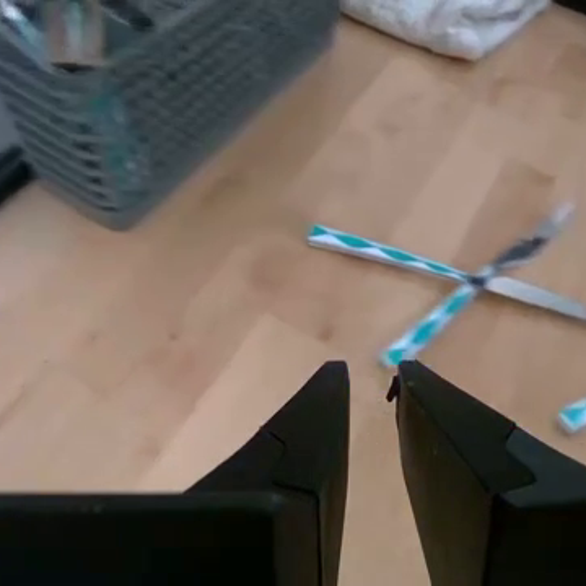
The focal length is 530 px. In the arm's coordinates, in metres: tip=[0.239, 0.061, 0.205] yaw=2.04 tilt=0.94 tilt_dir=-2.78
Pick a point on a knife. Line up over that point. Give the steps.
Knife: at (528, 246)
Going straight down, the gripper lands at: (297, 547)
Error right in the image ≈ 0.176 m
Error up in the image ≈ 0.218 m
Image right, in the arm's axes = (cos(yaw), sin(yaw)) = (cos(2.04), sin(2.04)) = (-0.452, 0.892)
Image up, in the arm's axes = (-sin(yaw), cos(yaw)) = (-0.892, -0.452)
Move = error right × image right + error up × image up = 0.176 × (-0.452, 0.892) + 0.218 × (-0.892, -0.452) = (-0.274, 0.058) m
Target = tip + move = (0.239, 0.061) + (-0.274, 0.058) = (-0.035, 0.119) m
Distance to move = √((-0.274)² + 0.058²) = 0.280 m
Lined up before the move (within 0.02 m)? 0.280 ≥ 0.02, so no
